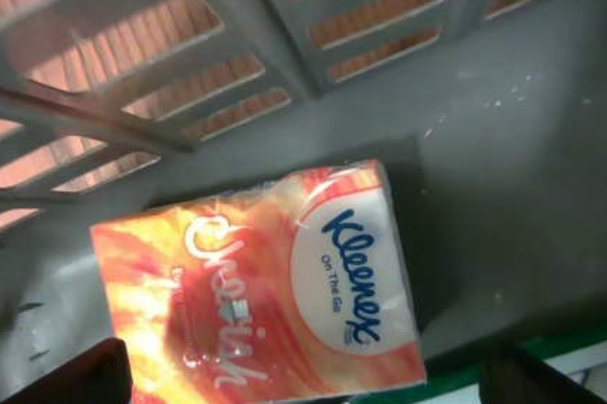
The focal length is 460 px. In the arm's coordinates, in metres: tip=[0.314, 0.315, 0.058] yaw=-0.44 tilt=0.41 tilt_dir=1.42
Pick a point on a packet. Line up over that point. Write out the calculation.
Packet: pixel (253, 274)
Spot straight below the gripper: (303, 348)
Offset right in the picture ≈ -0.012 m
Offset up in the picture ≈ 0.016 m
Picture right, in the arm's axes = (cos(yaw), sin(yaw)) = (cos(-0.44), sin(-0.44)) = (0.905, -0.426)
Picture up, in the arm's axes = (-sin(yaw), cos(yaw)) = (0.426, 0.905)
Move = offset right × picture right + offset up × picture up = -0.012 × (0.905, -0.426) + 0.016 × (0.426, 0.905) = (-0.004, 0.020) m
Target = tip + move = (0.314, 0.315) + (-0.004, 0.020) = (0.310, 0.335) m
Length of the move = √((-0.004)² + 0.020²) = 0.02040 m
Already lined up (within 0.02 m)? 0.02040 ≥ 0.02, so no
